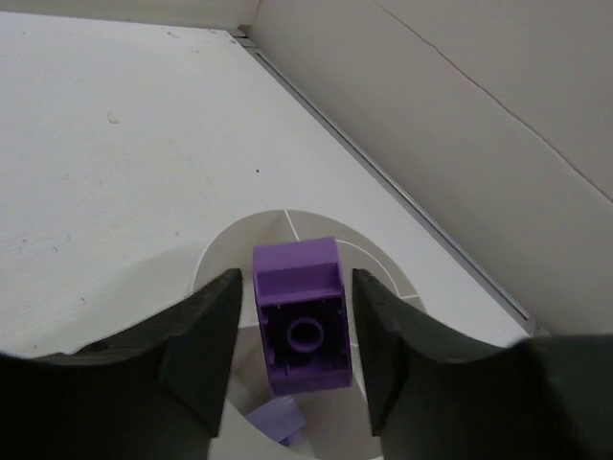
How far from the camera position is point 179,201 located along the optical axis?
1.084 ft

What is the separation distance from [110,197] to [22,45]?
0.210 m

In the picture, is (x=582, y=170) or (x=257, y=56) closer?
(x=582, y=170)

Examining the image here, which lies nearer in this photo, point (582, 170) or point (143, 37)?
point (582, 170)

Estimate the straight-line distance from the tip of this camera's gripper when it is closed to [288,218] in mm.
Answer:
88

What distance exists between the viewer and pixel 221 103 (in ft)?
1.491

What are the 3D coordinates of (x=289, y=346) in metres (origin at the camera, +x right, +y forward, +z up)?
(-0.007, 0.138, -0.041)

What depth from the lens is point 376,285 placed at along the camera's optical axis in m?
0.121

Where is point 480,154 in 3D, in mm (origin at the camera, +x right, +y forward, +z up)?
(225, 489, 106)

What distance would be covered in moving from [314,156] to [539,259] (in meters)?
0.316

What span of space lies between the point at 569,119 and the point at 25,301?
1.767ft

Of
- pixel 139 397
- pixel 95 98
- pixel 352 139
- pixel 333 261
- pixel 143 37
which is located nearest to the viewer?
pixel 139 397

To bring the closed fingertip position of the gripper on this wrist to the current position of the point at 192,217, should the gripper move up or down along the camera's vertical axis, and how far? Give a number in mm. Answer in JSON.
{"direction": "up", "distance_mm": 32}

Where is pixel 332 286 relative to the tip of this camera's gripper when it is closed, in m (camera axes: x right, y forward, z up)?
(0.014, -0.016, -0.002)

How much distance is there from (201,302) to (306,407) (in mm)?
142

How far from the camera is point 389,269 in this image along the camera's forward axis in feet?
0.820

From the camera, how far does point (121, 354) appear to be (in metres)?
0.068

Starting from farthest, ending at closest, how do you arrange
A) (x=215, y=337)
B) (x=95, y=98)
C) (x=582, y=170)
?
(x=582, y=170), (x=95, y=98), (x=215, y=337)

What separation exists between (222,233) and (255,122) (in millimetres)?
291

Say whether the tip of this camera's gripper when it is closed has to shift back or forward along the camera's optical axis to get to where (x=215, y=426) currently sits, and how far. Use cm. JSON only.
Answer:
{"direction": "back", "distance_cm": 4.4}

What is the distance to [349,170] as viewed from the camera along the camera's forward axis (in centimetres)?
48.4

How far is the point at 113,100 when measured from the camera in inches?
14.76

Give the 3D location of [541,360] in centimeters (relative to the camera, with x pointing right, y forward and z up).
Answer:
(2.0, 3.2, -1.1)

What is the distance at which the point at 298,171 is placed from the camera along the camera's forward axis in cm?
43.6

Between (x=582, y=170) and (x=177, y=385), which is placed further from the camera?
(x=582, y=170)

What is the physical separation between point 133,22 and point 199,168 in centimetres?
28.0

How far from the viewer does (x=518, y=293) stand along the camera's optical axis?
0.498m
